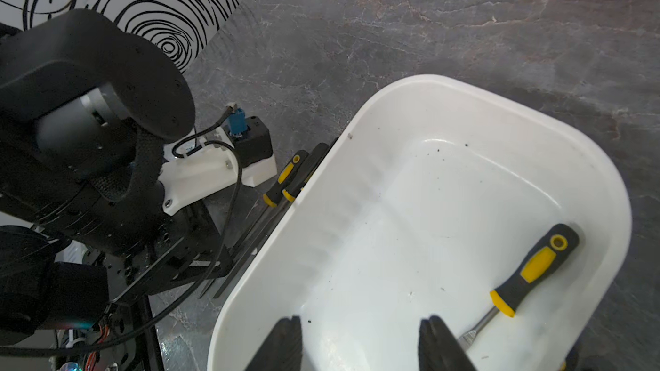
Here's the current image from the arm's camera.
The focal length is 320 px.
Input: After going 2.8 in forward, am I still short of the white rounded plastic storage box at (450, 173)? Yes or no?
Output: yes
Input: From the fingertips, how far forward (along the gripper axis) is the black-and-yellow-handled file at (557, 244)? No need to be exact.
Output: Along the tool axis, the black-and-yellow-handled file at (557, 244) sits beyond the tool tip by 3 in.
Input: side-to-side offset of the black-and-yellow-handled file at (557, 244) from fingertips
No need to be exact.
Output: The horizontal offset in the image from the tool tip to the black-and-yellow-handled file at (557, 244) is 5 in to the right.
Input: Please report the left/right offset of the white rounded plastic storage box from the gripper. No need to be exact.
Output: Relative to the jaws, the side-to-side position of the white rounded plastic storage box is 3 in to the right.
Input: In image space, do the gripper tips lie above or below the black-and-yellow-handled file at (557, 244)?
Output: In the frame, the gripper tips are below the black-and-yellow-handled file at (557, 244).
